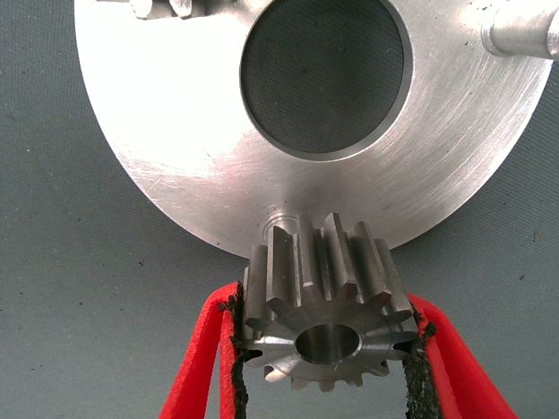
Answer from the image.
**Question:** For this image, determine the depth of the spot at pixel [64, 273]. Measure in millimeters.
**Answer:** roughly 136 millimeters

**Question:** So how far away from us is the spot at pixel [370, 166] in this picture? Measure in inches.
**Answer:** roughly 4.6 inches

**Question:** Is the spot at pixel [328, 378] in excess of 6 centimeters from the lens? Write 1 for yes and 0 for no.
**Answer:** 1

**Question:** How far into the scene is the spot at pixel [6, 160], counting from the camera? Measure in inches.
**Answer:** roughly 4.4 inches

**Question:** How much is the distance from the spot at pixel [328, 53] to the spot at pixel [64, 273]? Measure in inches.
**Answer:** roughly 5.0 inches

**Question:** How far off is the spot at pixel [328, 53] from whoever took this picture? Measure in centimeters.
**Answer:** roughly 10.3 centimeters

